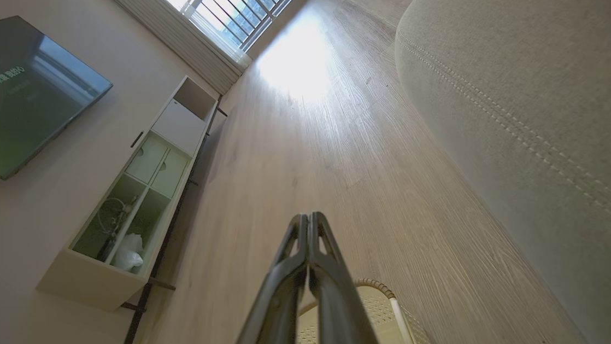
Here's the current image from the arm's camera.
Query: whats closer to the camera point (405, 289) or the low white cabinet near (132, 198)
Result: Closer: point (405, 289)
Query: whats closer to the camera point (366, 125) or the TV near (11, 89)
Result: Closer: point (366, 125)
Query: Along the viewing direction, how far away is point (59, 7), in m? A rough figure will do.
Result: I'd estimate 2.28 m.
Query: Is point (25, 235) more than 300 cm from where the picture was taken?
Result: No
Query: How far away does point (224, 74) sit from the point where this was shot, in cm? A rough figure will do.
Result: 344 cm, roughly.
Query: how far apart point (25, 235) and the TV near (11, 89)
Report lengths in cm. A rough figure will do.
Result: Close to 89 cm.
